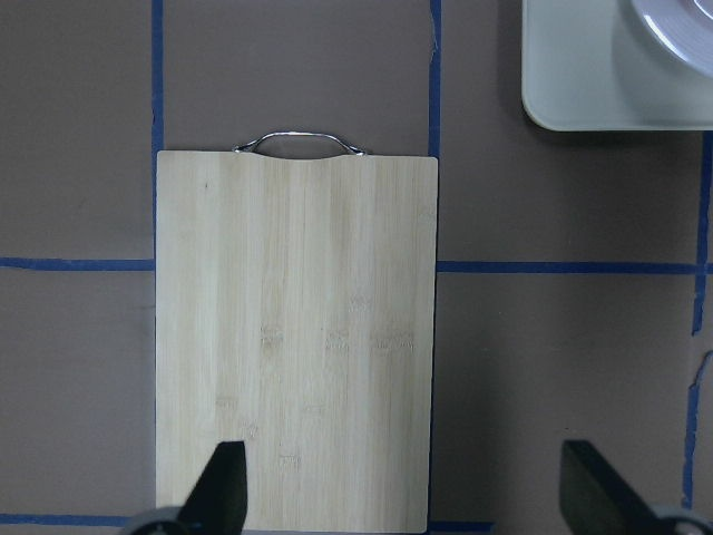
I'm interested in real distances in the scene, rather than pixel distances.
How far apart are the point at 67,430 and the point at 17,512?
9.2 cm

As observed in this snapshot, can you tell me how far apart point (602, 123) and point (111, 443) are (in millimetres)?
520

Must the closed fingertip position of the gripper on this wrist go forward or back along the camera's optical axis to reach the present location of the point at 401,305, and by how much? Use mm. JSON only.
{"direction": "forward", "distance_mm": 291}

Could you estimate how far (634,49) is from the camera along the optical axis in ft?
1.457

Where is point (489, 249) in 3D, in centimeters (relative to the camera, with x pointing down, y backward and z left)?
(-1.8, -45.7, -11.5)

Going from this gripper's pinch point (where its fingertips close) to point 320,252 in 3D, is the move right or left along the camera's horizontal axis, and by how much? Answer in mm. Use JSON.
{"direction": "left", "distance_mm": 46}

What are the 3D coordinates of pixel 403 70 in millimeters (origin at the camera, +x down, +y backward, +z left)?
(-173, -449, -39)

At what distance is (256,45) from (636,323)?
41.4 cm

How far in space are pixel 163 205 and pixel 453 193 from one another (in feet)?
0.832

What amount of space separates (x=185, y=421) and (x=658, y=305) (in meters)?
0.431

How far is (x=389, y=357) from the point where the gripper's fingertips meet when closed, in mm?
295

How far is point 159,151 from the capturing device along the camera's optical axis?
454 mm

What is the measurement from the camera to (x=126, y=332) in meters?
0.463

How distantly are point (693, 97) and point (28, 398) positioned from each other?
0.647 metres

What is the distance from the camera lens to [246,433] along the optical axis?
0.457 metres

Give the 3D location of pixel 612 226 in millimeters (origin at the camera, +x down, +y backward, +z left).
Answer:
(-38, -454, -222)

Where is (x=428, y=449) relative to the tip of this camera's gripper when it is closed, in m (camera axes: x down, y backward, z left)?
(0.103, -0.299, -0.049)

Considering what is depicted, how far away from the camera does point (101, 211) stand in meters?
0.457

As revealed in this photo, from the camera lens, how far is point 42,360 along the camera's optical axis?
18.30 inches

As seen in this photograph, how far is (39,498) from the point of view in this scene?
472mm

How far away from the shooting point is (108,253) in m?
0.459

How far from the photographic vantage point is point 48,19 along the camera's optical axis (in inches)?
17.66
